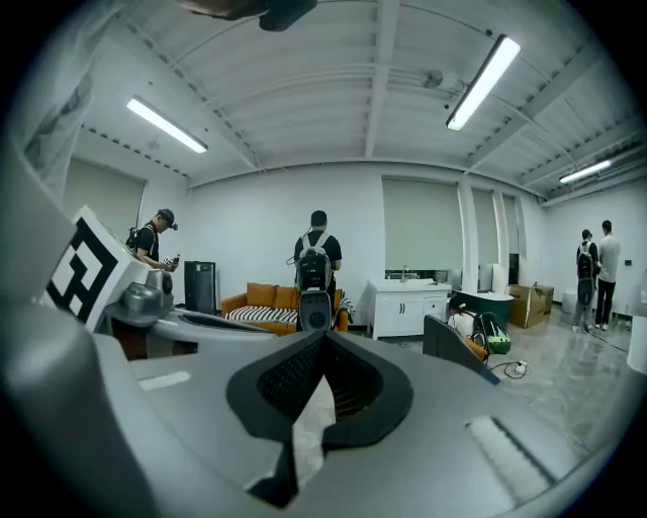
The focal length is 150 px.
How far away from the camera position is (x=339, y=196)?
2283 millimetres

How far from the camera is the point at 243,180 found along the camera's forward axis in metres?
2.48

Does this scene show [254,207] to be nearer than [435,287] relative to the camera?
No

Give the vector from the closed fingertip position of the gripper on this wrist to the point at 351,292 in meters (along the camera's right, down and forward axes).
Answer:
(0.380, 0.497, 2.124)

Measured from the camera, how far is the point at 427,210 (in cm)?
222.9

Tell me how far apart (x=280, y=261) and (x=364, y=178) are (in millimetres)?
1880

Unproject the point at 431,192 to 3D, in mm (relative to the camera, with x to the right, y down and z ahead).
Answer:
(1807, -1094, 2227)

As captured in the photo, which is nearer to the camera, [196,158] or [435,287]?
[435,287]

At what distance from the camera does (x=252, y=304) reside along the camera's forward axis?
2.14 meters

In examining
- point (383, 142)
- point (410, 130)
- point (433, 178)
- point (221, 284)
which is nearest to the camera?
point (410, 130)

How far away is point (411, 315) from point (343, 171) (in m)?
2.32

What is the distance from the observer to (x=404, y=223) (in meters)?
2.26

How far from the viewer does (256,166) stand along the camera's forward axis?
2257 mm

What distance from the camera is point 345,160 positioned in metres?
2.15

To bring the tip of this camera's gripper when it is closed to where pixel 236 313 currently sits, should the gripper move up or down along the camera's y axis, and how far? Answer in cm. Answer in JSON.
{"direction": "down", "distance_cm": 71.0}

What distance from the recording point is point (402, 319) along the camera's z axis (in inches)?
66.16

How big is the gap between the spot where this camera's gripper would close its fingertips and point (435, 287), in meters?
2.06

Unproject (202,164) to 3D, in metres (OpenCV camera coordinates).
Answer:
(-2.341, -1.738, 2.164)

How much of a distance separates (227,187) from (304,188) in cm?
158.4

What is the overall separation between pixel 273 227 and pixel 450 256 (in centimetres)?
302.2

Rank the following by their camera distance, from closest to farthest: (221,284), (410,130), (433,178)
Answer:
1. (410,130)
2. (433,178)
3. (221,284)

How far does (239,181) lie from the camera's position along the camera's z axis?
98.24 inches

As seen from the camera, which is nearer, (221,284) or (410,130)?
(410,130)

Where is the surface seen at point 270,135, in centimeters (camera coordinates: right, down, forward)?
(-79.7, -172.6, 177.3)

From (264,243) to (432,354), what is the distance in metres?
2.49

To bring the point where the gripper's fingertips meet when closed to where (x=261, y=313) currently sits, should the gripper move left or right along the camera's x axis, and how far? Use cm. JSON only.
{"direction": "left", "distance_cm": 84.6}

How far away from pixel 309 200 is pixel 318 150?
85.4 centimetres
